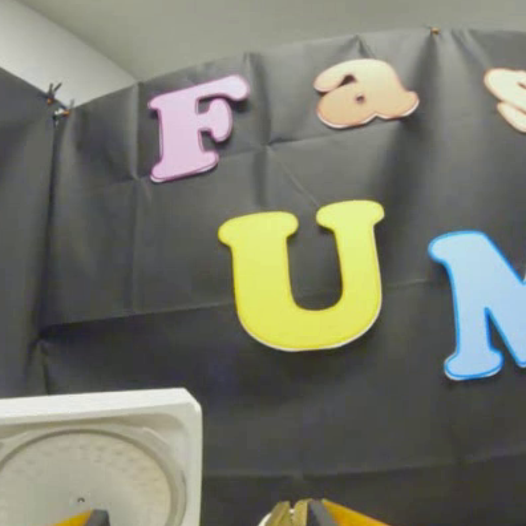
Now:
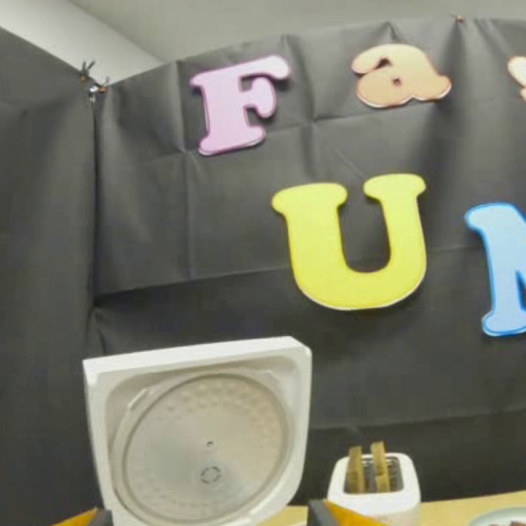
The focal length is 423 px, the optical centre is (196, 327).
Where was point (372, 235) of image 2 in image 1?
[324, 269]
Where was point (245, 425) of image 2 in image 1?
[122, 483]
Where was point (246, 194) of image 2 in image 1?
[195, 223]
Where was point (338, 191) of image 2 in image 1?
[288, 221]
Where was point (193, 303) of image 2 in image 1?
[133, 338]
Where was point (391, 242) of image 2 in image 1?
[343, 276]
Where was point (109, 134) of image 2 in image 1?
[67, 159]
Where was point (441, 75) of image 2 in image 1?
[409, 91]
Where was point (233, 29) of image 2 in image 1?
[208, 47]
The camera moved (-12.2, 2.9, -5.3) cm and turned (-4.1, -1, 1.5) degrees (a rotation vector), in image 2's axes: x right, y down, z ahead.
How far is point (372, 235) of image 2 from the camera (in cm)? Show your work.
In image 1: (324, 269)
Lens distortion: too large to triangulate
Estimated depth ≈ 87.2 cm
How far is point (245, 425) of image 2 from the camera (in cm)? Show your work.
In image 1: (122, 483)
Lens distortion: too large to triangulate
Estimated depth ≈ 47.5 cm
